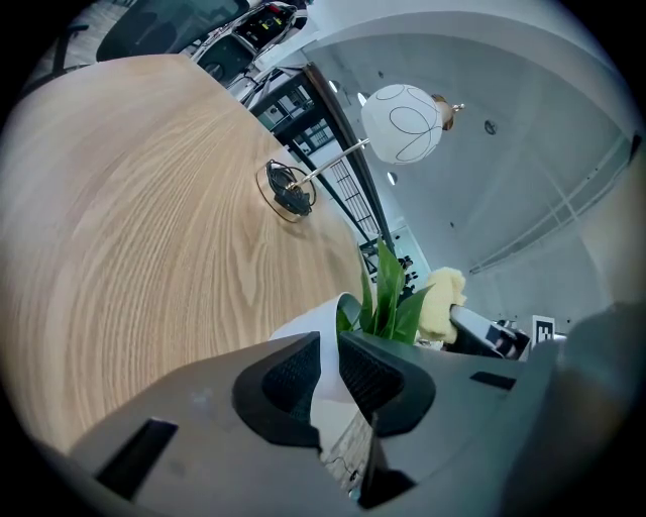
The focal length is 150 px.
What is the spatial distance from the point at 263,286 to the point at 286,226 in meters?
0.147

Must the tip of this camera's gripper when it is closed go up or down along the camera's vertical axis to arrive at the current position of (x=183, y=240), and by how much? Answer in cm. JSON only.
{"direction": "up", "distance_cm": 6.9}

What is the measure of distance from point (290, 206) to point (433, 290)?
0.850 feet

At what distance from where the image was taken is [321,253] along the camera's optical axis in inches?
15.58

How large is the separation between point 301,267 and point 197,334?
0.202 metres

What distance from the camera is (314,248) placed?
1.213 feet

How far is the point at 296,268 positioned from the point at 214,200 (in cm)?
16.6

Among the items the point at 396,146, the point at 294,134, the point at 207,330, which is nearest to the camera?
the point at 207,330

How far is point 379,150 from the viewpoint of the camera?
0.689 ft

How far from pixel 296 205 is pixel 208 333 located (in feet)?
0.791

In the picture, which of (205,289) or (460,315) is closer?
(205,289)

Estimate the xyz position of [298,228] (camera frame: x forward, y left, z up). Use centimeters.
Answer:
(33.6, 6.0, 6.4)

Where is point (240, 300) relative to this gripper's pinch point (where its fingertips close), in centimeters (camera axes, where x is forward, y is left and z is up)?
(3.9, 9.9, 0.7)

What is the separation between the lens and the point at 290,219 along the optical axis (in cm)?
31.8

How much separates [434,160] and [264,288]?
500.7 cm

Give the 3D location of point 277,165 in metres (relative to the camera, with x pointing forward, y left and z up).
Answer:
(0.294, 0.104, 0.200)

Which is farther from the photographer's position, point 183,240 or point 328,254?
point 328,254

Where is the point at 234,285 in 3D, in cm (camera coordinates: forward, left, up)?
(15.0, 9.8, -3.1)

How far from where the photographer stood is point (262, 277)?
7.52 inches

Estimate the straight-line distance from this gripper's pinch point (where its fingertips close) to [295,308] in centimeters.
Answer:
12.5

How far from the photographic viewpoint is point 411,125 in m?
0.146

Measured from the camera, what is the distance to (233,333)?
125 mm

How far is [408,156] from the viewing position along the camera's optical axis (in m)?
0.188

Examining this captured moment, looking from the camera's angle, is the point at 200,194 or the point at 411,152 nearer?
the point at 200,194

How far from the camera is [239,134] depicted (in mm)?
260

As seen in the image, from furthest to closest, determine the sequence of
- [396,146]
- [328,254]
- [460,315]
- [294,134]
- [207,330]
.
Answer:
[294,134]
[328,254]
[396,146]
[460,315]
[207,330]

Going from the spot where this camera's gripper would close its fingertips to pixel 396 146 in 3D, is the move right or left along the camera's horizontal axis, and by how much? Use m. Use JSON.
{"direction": "right", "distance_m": 0.093}
